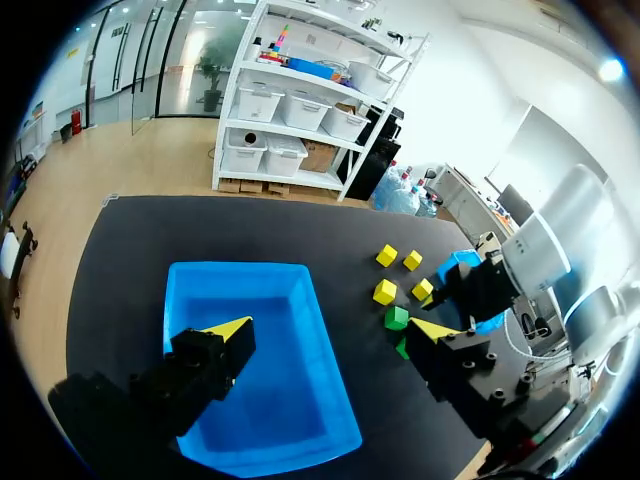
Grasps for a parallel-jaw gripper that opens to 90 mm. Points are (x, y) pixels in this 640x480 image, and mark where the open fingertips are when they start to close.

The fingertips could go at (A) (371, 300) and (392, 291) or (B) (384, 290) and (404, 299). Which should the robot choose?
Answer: A

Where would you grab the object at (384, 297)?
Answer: [[369, 292], [392, 303]]

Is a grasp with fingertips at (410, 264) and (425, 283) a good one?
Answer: No

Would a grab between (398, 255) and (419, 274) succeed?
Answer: Yes

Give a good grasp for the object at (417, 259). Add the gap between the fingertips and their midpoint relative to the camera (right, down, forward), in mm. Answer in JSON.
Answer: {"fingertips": [[402, 255], [418, 269]], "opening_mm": 51, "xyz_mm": [189, 43, 469]}

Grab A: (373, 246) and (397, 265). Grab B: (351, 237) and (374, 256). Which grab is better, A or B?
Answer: A

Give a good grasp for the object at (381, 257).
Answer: [[374, 250], [393, 265]]

